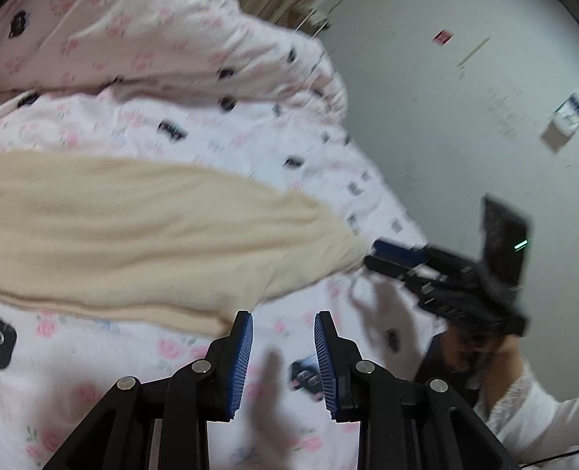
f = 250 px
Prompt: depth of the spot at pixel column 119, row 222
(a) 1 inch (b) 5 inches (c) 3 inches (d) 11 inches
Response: (b) 5 inches

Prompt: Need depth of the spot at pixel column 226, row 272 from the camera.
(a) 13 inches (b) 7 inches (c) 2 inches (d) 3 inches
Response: (b) 7 inches

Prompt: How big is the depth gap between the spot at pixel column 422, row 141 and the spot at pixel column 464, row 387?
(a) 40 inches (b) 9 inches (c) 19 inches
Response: (a) 40 inches

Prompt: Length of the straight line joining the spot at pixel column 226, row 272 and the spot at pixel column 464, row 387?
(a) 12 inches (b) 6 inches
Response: (a) 12 inches

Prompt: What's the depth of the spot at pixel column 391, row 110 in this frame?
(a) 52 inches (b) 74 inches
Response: (a) 52 inches

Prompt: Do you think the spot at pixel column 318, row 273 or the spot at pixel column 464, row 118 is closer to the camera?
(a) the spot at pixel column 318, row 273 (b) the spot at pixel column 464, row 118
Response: (a) the spot at pixel column 318, row 273

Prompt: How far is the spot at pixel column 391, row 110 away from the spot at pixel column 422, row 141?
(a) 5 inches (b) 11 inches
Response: (b) 11 inches

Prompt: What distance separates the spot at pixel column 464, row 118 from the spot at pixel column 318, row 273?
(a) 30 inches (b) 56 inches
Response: (b) 56 inches

